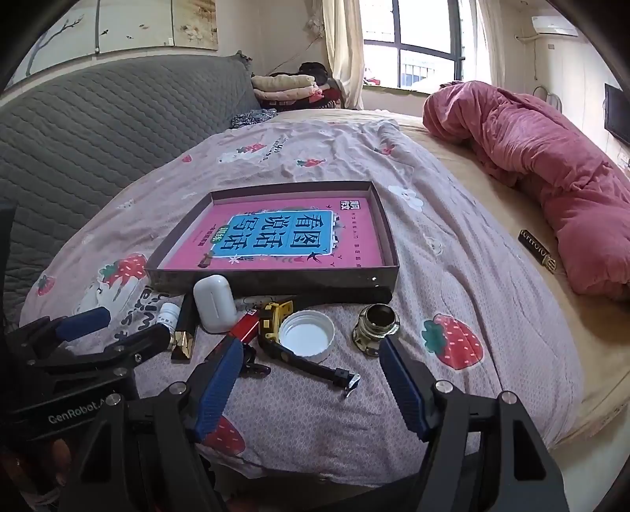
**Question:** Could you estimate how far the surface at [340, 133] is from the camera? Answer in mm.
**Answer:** 733 mm

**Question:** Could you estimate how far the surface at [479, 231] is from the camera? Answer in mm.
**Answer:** 322 mm

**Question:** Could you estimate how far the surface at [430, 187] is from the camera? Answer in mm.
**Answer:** 407 mm

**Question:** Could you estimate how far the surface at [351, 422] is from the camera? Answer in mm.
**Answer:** 163 mm

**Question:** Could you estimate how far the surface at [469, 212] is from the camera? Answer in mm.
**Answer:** 376 mm

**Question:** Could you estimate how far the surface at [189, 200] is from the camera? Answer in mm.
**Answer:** 460 mm

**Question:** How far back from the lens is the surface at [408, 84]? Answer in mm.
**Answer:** 2451 mm

